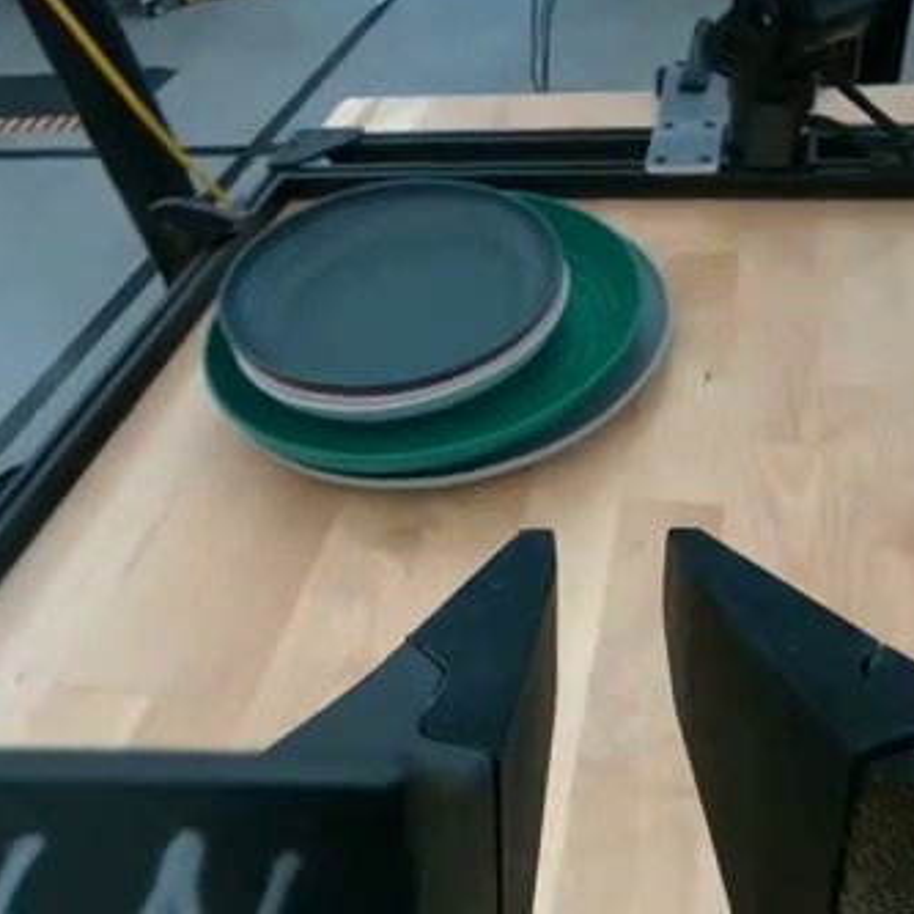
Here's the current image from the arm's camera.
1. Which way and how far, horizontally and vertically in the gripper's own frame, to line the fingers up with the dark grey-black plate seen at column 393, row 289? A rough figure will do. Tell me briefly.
Shift 9 centimeters to the left and 5 centimeters down.
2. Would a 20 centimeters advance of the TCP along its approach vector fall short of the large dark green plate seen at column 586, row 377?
yes
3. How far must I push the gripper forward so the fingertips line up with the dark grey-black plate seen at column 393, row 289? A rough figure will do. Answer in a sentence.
To be level with the dark grey-black plate seen at column 393, row 289, the gripper must still advance 43 centimeters.
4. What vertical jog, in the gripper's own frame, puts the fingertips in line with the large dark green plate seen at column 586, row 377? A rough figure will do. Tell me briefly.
It's 8 centimeters down.
